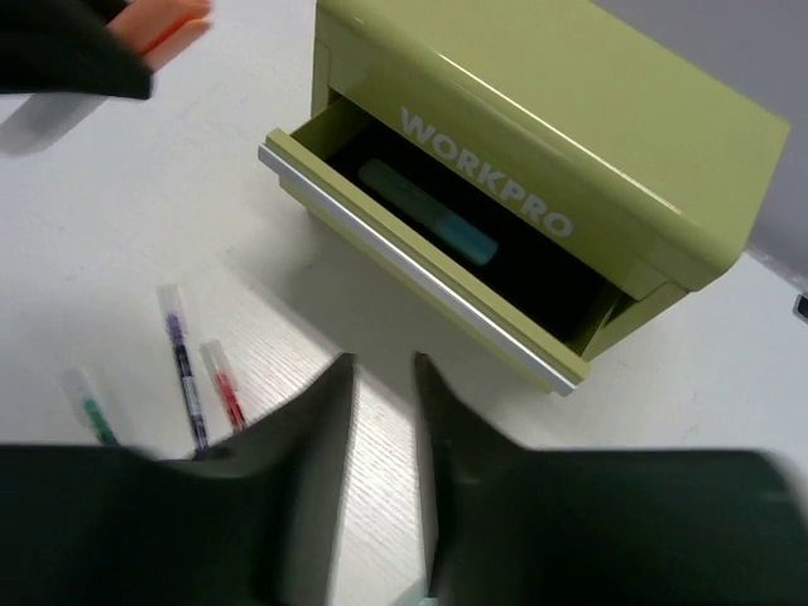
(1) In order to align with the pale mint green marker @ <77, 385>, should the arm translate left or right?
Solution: left
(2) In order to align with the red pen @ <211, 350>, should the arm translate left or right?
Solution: left
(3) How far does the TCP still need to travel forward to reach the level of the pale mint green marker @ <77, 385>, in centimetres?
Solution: around 9.8 cm
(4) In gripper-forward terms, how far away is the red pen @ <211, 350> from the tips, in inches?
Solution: around 5.4 in
